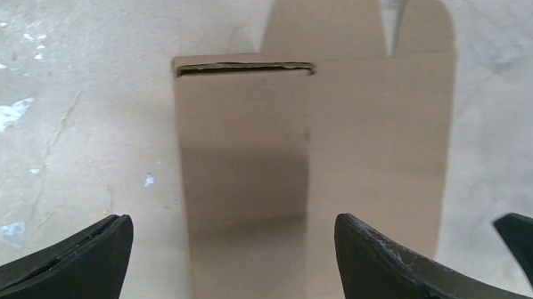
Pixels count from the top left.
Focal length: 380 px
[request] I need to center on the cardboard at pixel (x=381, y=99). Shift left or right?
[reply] right
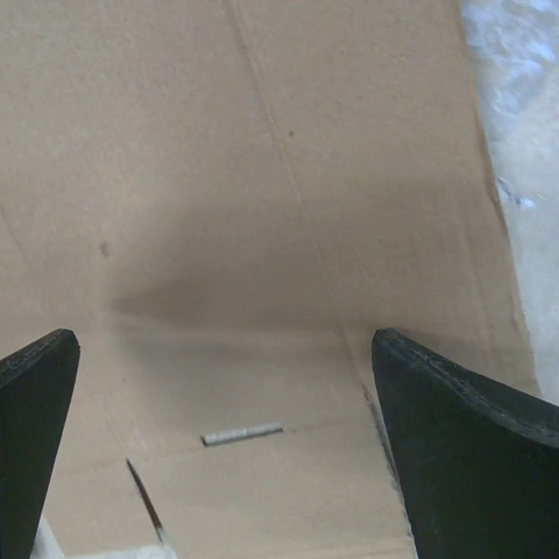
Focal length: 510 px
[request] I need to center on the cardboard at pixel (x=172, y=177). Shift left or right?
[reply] left
